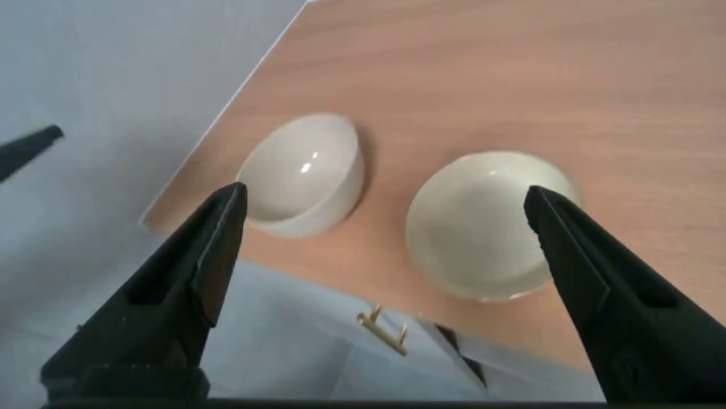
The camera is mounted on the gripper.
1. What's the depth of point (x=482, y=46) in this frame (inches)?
Its depth is about 18.6 in.
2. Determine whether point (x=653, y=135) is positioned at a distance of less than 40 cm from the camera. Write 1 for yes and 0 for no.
1
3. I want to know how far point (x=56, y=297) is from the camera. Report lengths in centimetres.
About 53.1 cm.
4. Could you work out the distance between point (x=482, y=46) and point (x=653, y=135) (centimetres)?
Just about 24.0 cm.
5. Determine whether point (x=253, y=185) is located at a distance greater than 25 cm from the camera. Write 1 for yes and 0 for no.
1
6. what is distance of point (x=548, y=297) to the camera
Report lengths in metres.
It's about 0.263 m away.
